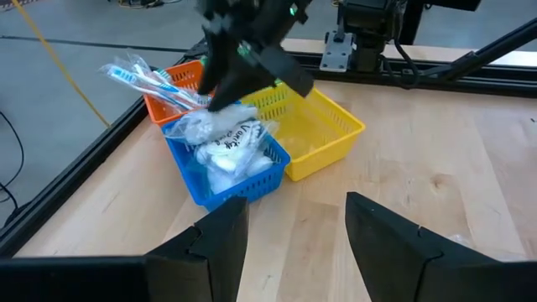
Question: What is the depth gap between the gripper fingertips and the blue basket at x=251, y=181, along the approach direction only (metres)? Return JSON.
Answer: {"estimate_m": 0.176}

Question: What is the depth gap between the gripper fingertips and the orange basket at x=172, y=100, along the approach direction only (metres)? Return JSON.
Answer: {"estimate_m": 0.337}

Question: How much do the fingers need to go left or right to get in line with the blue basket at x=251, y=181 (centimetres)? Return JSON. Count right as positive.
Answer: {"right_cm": -3.2}

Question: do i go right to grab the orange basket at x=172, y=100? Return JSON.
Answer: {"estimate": false}

